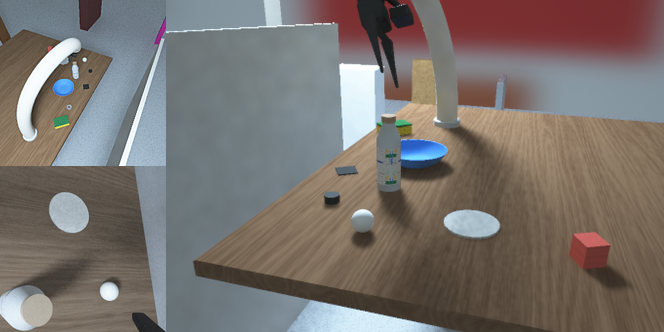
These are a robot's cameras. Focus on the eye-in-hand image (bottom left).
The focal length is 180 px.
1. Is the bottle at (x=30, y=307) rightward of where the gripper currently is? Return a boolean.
false
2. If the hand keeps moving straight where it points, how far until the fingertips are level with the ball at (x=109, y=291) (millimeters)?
248 mm
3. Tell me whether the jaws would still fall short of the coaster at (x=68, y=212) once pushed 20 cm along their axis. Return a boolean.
true
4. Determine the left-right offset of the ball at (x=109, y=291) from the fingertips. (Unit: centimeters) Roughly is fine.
right 8 cm
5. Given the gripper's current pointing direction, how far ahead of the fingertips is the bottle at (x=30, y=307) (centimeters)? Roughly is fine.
6 cm
